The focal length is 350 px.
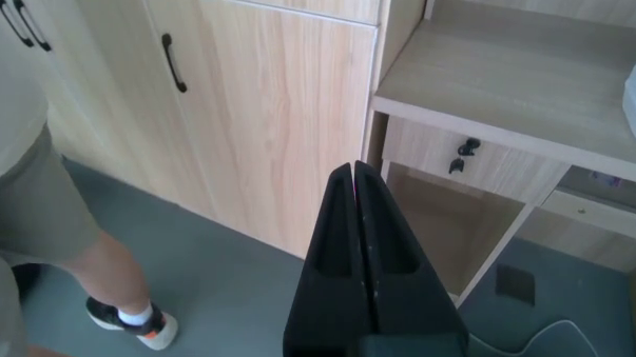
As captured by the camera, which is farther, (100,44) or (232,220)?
(232,220)

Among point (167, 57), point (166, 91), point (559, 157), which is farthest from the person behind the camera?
point (166, 91)

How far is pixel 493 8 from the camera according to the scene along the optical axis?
0.737 meters

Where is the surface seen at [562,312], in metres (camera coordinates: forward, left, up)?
(0.949, -0.690, -0.377)

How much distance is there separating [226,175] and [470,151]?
557 mm

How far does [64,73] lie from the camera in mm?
829

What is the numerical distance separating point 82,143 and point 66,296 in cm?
46.3

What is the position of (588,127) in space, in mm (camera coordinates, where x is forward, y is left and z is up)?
(492, -389, 73)

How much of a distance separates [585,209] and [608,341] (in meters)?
0.640

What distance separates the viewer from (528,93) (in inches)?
21.50

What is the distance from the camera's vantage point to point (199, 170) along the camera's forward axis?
0.880m

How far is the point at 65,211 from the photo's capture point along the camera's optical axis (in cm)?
51.2

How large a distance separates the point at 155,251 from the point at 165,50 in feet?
2.323

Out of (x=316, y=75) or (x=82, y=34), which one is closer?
(x=316, y=75)

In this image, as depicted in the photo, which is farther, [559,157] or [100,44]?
[100,44]

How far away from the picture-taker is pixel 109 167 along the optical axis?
3.630 ft

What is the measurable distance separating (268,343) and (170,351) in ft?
0.868

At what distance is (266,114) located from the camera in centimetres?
64.6

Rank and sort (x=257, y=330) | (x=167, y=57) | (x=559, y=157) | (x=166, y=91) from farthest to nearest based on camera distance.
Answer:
(x=257, y=330)
(x=166, y=91)
(x=167, y=57)
(x=559, y=157)

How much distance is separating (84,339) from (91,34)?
80.0cm

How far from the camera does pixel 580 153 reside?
0.466 metres

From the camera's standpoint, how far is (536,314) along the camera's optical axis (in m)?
0.947

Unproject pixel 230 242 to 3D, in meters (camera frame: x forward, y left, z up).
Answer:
(1.099, 0.279, -0.208)
